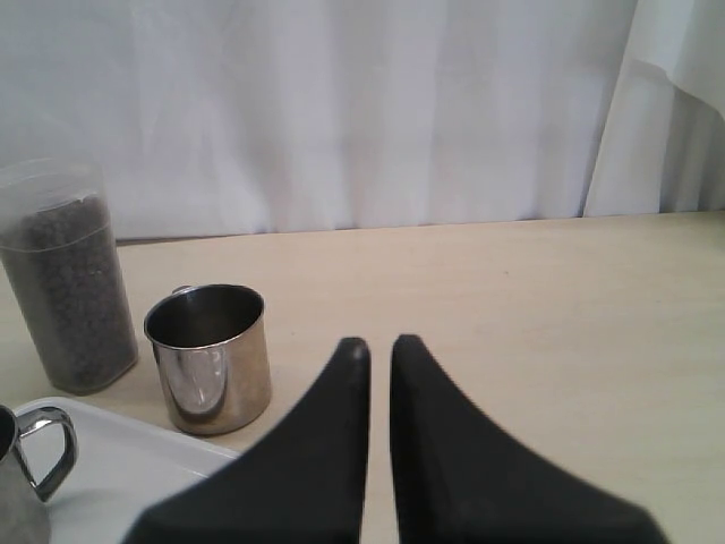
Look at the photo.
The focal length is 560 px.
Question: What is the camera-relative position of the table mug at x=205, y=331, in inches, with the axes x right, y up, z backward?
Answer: (-4.8, -2.5, -17.4)

